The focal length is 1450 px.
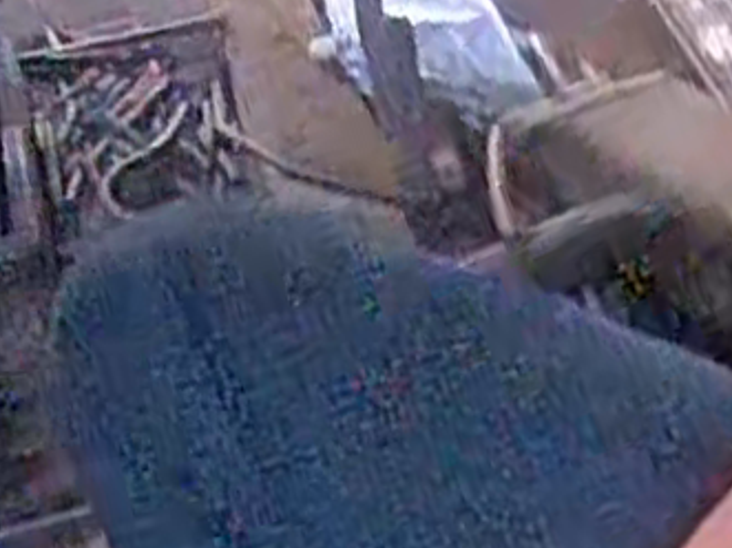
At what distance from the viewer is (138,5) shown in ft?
6.14

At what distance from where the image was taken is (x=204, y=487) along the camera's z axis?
43.67 inches

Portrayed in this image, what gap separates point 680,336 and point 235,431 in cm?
39.2

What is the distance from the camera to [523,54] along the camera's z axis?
1637mm

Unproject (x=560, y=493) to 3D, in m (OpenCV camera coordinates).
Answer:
(0.160, 0.183, 1.247)

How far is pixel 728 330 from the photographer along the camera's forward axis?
50.10 inches

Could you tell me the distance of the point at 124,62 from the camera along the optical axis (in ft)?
5.24

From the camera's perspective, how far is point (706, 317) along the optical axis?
126.9 cm

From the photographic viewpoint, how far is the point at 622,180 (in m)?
1.45

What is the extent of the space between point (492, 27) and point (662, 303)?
0.42 meters

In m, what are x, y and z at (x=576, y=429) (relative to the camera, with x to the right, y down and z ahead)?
(0.169, 0.127, 1.226)

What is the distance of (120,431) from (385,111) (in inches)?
16.56

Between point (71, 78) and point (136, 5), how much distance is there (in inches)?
12.42

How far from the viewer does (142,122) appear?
1.55m

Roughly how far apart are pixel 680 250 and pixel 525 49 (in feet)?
1.52

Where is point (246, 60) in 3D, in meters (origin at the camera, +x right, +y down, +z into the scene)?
(-0.117, -0.210, 1.423)

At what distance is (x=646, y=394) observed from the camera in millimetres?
1242
